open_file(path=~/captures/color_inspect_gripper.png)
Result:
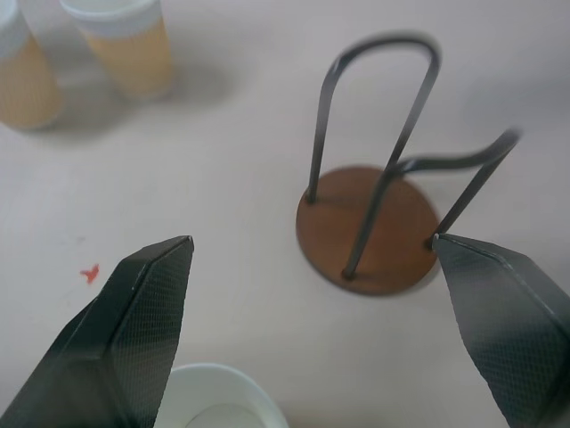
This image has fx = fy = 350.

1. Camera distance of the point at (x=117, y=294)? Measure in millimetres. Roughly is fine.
about 66 millimetres
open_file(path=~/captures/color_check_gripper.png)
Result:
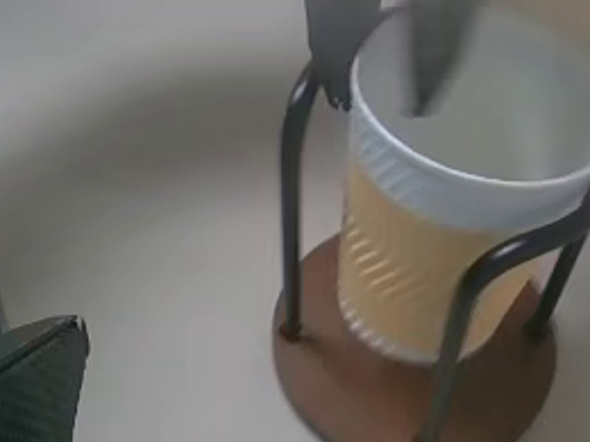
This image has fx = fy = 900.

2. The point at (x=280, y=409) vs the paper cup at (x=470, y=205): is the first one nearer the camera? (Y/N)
N
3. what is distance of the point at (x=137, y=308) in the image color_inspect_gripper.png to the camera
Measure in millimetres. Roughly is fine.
about 65 millimetres
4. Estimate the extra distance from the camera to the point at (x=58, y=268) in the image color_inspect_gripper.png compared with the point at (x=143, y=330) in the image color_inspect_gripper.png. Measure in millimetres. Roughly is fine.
about 168 millimetres
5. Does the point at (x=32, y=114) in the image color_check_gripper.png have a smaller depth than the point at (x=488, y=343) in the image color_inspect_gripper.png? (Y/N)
N
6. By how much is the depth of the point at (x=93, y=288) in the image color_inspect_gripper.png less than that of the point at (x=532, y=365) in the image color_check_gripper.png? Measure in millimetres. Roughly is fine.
87 millimetres
